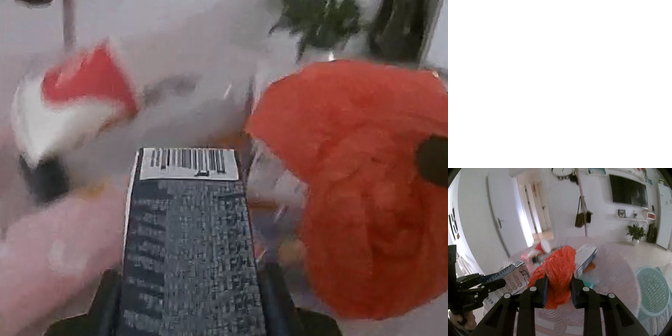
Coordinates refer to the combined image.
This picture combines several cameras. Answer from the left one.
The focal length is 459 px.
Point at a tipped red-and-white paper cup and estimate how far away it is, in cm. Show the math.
Location: (75, 110)
Endpoints: (13, 131), (126, 74)
Apparent size = sqrt((126 - 13)^2 + (131 - 74)^2) = 127 px
True size ≈ 7.3 cm
Depth = focal length * true size / apparent size = 459 * 7.3 / 127 = 26.4 cm
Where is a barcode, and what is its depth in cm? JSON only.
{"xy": [189, 165], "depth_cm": 15.8}
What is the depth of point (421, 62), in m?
2.562
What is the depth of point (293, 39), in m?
2.218
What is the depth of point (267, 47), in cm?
224.4
